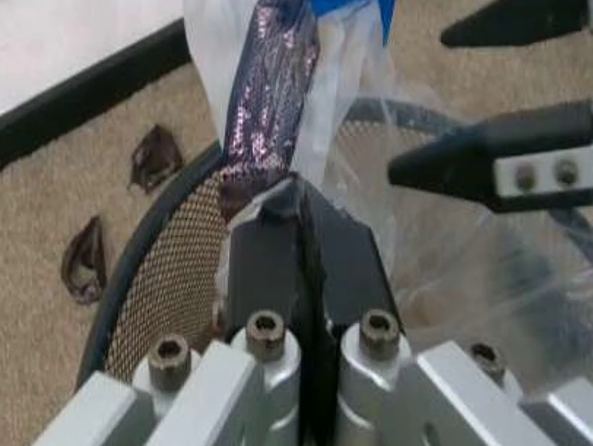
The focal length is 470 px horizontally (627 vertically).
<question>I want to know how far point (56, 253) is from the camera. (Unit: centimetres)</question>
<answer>Approximately 46.1 centimeters.</answer>
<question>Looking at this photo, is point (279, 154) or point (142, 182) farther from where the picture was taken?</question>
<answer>Point (142, 182).</answer>
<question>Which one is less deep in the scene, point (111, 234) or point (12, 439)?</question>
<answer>Point (12, 439).</answer>
